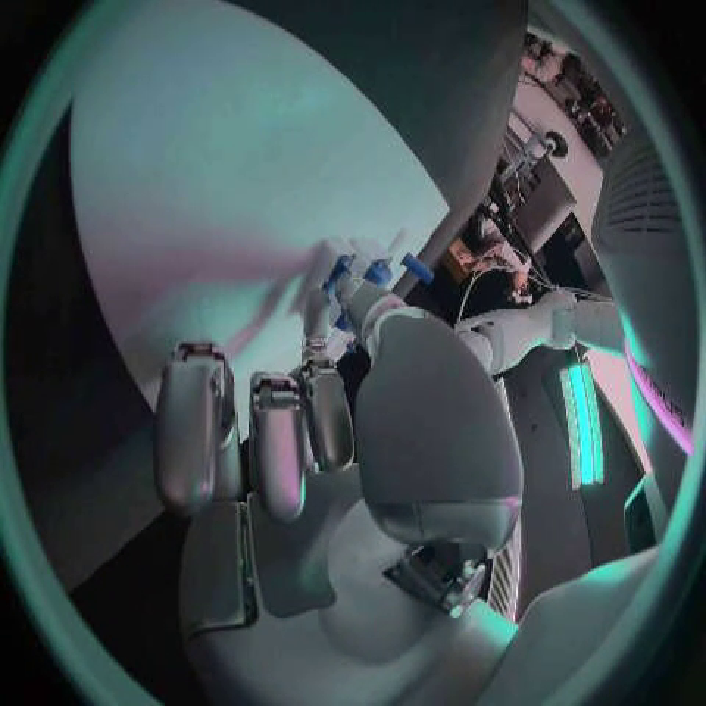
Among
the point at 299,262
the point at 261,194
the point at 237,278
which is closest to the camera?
the point at 261,194

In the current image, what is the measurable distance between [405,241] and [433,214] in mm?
61

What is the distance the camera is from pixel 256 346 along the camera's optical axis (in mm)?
139

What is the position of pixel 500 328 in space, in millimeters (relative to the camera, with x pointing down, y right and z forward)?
(-41, 326, 347)

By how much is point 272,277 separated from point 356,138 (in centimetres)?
7.1

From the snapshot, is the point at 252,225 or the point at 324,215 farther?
the point at 324,215

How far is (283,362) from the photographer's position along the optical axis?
0.206m

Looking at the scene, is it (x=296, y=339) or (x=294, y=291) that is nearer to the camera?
(x=294, y=291)

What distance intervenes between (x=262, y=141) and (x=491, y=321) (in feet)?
1.527

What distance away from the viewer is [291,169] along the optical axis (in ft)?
0.208

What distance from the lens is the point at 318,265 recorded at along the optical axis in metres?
0.126

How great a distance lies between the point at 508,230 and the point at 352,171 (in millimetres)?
844

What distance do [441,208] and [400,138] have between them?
204mm

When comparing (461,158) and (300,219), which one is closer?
(300,219)

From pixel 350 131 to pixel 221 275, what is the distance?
0.076 metres

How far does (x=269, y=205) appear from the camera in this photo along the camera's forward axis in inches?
2.69

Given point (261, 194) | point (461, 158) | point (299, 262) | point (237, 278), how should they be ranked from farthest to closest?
point (461, 158) > point (299, 262) > point (237, 278) > point (261, 194)

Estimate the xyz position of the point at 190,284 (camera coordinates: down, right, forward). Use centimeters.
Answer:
(-2.2, -6.3, 6.3)

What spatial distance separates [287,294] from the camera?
12.5 cm

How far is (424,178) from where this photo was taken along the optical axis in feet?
0.471

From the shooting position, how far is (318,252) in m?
0.118

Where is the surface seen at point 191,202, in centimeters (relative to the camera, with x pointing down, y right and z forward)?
(-3.8, -4.8, 4.4)

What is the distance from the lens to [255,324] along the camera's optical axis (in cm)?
11.9
